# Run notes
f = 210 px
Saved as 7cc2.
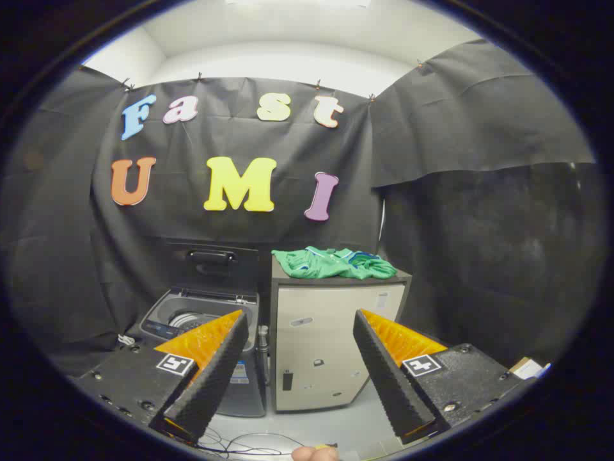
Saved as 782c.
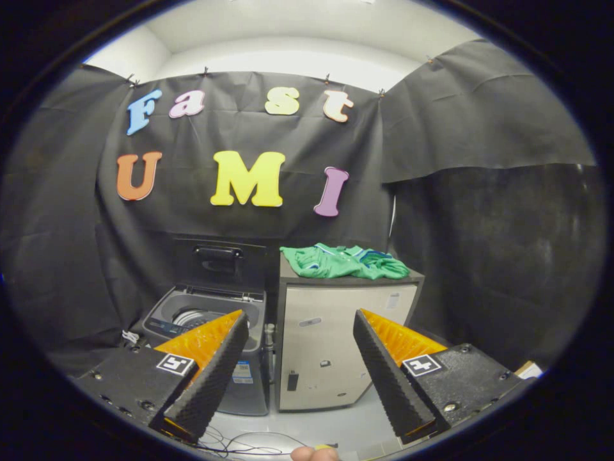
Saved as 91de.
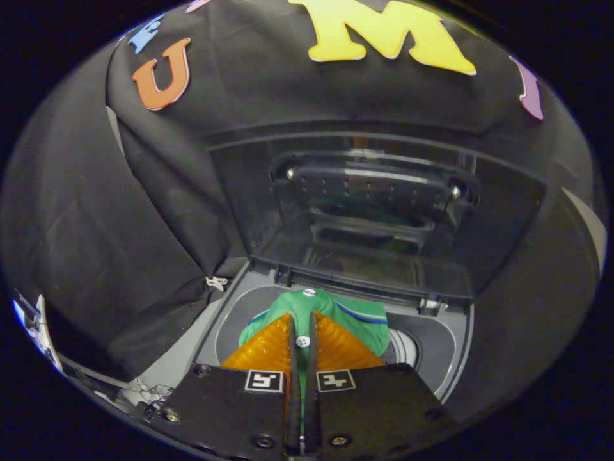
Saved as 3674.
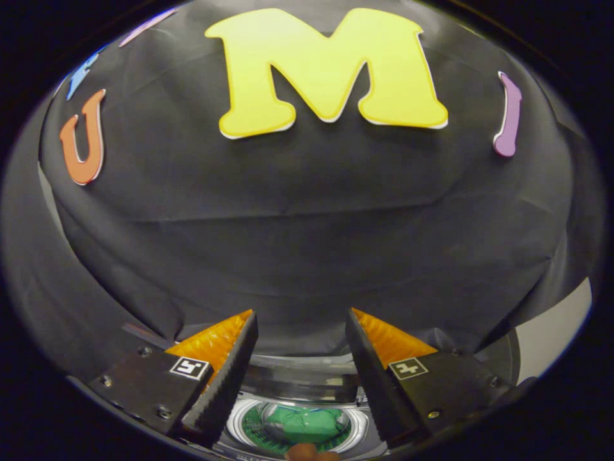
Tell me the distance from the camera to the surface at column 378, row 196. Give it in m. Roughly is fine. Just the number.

0.34

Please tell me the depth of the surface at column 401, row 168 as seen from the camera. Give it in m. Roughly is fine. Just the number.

0.30

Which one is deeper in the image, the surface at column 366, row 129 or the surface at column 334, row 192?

surface at column 334, row 192

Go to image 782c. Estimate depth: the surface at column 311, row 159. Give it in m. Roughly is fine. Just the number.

0.98

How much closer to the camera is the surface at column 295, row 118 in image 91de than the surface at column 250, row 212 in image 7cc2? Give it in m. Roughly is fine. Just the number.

0.59

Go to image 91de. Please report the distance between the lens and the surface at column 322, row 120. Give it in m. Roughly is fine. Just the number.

0.40

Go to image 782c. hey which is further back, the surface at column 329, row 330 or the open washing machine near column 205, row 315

open washing machine near column 205, row 315

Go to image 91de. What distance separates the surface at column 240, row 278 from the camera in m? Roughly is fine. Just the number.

0.32

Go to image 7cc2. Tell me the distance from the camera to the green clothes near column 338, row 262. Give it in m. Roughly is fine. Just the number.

0.56

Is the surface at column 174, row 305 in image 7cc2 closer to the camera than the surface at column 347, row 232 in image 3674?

No.

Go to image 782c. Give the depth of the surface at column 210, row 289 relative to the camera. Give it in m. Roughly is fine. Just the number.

0.70

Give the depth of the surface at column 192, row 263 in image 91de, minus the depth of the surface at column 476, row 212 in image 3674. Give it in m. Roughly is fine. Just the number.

0.66

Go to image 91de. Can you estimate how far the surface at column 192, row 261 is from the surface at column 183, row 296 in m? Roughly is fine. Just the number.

0.29

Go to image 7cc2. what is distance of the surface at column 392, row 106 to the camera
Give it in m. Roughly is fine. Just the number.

0.86

